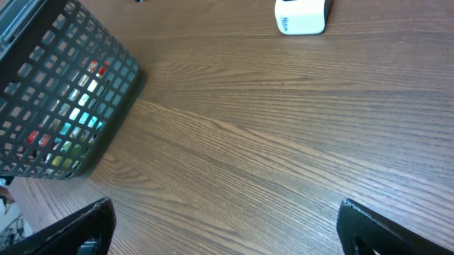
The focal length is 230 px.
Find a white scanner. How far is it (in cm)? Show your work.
Pixel: (301, 14)
Opposite edges: (276, 17), (327, 17)
Span in pixels = 327 - 276 = 51 px
Real span ≈ 9.0 cm
Depth = focal length · real span / span in pixels = 230 · 9.0 / 51 = 40.6 cm
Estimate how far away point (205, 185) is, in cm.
41.1
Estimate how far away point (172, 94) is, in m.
0.557
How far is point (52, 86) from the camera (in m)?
0.443
